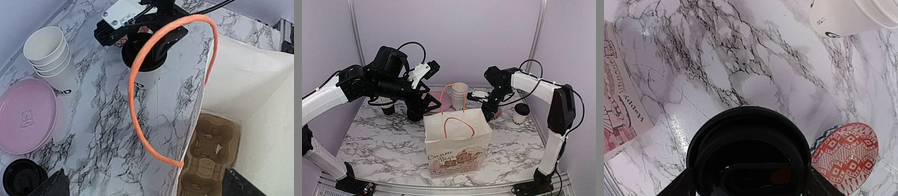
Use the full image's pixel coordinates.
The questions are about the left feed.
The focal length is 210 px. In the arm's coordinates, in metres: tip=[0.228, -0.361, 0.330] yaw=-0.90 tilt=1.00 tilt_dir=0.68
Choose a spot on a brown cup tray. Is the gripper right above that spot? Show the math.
Brown cup tray: at (206, 163)
Where the gripper would land: (150, 190)
Error right in the picture ≈ 0.103 m
Error up in the picture ≈ 0.042 m
Picture right, in the arm's axes = (cos(yaw), sin(yaw)) = (cos(-0.90), sin(-0.90)) = (0.622, -0.783)
Picture up, in the arm's axes = (-sin(yaw), cos(yaw)) = (0.783, 0.622)
Move = error right × picture right + error up × picture up = 0.103 × (0.622, -0.783) + 0.042 × (0.783, 0.622) = (0.097, -0.055) m
Target = tip + move = (0.228, -0.361) + (0.097, -0.055) = (0.325, -0.416) m
Distance to move = √(0.097² + (-0.055)²) = 0.112 m
Lined up (within 0.02 m)? 0.112 ≥ 0.02, so no
